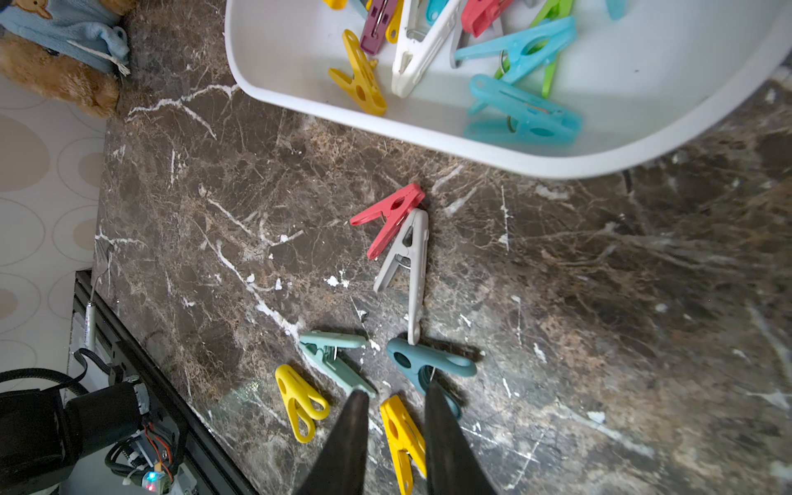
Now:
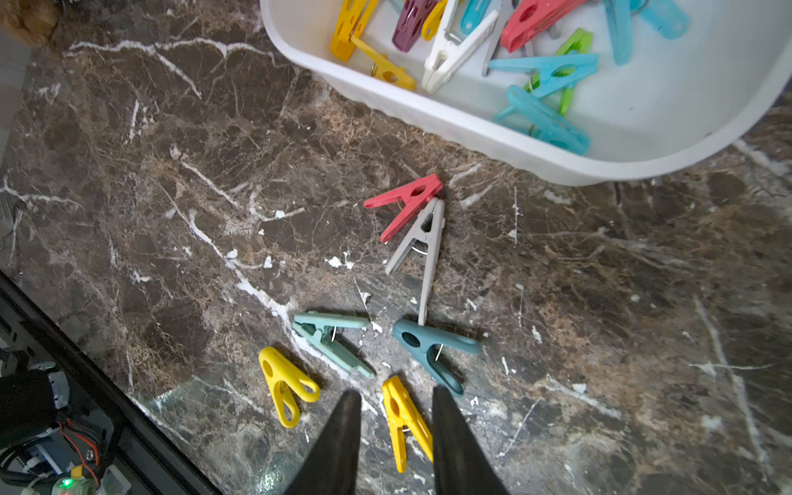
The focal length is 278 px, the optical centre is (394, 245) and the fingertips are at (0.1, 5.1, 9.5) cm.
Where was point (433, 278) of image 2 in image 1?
[422, 293]
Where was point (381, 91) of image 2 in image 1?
[342, 119]
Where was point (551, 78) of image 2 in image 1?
[521, 57]
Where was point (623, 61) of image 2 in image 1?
[619, 14]
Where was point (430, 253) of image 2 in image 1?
[413, 268]
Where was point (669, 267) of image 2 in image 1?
[707, 266]
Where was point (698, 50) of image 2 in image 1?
out of view
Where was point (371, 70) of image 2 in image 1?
[345, 86]
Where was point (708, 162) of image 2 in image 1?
[753, 123]
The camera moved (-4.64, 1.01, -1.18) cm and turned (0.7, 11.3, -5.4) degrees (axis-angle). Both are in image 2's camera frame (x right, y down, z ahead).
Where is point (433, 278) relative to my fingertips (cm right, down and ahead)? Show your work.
Match in image 1: (422, 293)
Lens distortion: small
Without the rotation = (422, 293) rotated by (-0.7, -11.3, 5.4) degrees = (362, 296)
Disparity in x = 362 - 433 = -71 px
Pixels from centre = 362 - 394 = -32 px
Depth = (focal length · move right - pixels from centre · move ahead) / disparity = (278 · (-4.64) - (-32) · (-1.18)) / (-71) = (-1289.92 - 37.76) / (-71) = -1327.68 / (-71) = 18.7 cm
Right of the camera ≈ 2.6 cm
Down from the camera ≈ 2.0 cm
Offset = (right, down, depth) - fingertips = (2.6, 2.0, 18.7) - (0.1, 5.1, 9.5) = (2.5, -3.1, 9.2) cm
Is that point where the fingertips would close? no
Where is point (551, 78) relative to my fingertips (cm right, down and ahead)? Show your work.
Match in image 1: (521, 57)
Lens distortion: small
Without the rotation = (521, 57) rotated by (-0.7, -11.3, 5.4) degrees = (474, 84)
Disparity in x = 474 - 551 = -77 px
Pixels from centre = 474 - 394 = 80 px
Depth = (focal length · move right - pixels from centre · move ahead) / disparity = (278 · (-4.64) - 80 · (-1.18)) / (-77) = (-1289.92 - (-94.4)) / (-77) = -1195.52 / (-77) = 15.5 cm
Right of the camera ≈ 8.7 cm
Down from the camera ≈ -8.7 cm
Offset = (right, down, depth) - fingertips = (8.7, -8.7, 15.5) - (0.1, 5.1, 9.5) = (8.6, -13.8, 6.0) cm
Is that point where the fingertips would close? no
